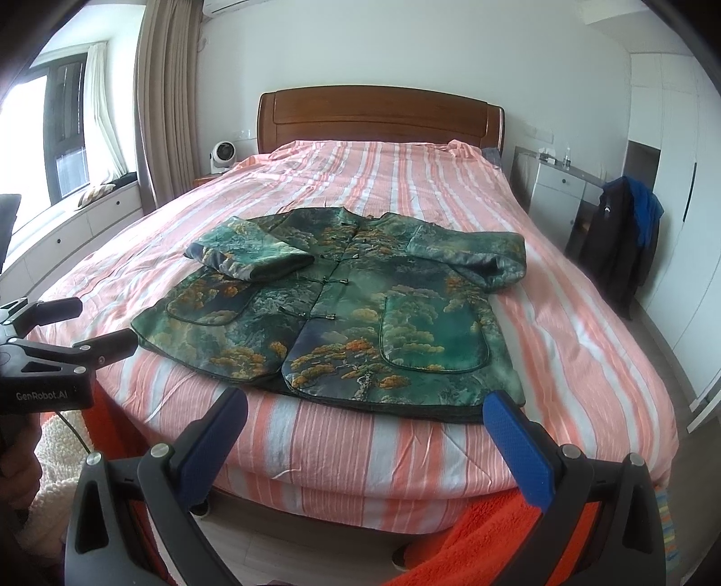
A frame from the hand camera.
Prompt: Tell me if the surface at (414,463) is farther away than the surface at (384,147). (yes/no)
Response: No.

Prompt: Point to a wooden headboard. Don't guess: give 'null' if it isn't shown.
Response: (379,117)

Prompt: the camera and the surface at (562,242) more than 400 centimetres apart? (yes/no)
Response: No.

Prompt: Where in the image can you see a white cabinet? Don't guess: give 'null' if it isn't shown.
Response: (558,197)

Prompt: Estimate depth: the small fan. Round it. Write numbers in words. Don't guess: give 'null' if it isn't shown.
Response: One hundred eighty-three centimetres.

